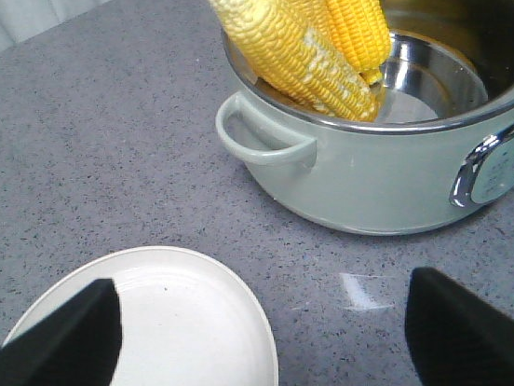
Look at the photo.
Looking down from my wrist, is the pot off to my left? True or false? Answer: False
How far should I advance the hand so its fingertips are level with the pot in cm? Just the number. Answer: 29.2
Vertical offset of the pot w.r.t. gripper axis, gripper frame. Measure in cm. Just the number. Use signs: + is down. Answer: -2.2
